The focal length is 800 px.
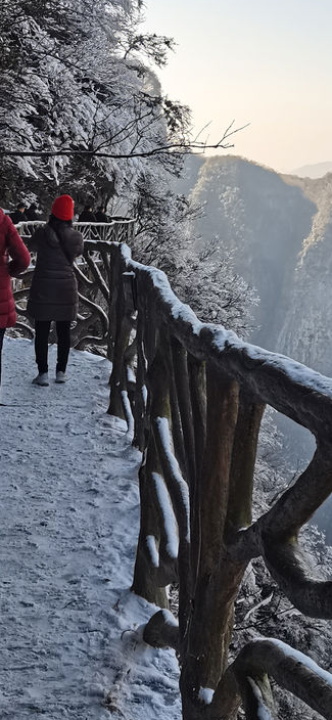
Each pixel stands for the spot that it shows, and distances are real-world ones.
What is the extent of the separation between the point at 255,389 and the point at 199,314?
17279 mm

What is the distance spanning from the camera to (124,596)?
3.84 metres

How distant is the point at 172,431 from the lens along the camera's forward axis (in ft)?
11.9

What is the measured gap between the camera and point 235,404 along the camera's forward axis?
2.54 meters

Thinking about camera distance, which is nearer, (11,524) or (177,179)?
(11,524)

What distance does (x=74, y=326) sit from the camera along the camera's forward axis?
13444 millimetres

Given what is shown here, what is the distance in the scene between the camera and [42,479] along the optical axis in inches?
211

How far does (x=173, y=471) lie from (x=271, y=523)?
1588 mm

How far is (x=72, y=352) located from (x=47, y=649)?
25.9 ft

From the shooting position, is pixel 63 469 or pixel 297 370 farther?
pixel 63 469

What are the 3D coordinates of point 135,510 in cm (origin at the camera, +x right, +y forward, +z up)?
(-19, 492, -90)

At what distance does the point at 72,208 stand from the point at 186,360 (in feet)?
14.7

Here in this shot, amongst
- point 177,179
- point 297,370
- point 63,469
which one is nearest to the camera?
point 297,370

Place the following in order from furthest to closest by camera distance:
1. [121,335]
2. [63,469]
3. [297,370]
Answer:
[121,335], [63,469], [297,370]

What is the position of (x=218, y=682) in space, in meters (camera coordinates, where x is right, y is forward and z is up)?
(0.16, 2.60, -1.00)

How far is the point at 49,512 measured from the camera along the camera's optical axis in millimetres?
4823

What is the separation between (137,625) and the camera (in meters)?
3.60

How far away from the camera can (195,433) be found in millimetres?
2910

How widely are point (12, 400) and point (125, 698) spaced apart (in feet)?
15.0

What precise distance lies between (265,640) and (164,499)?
1608 millimetres

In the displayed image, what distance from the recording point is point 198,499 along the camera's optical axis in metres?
2.72

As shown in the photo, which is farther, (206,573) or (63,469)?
(63,469)

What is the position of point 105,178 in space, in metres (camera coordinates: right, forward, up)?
(-1.35, 17.52, 4.07)
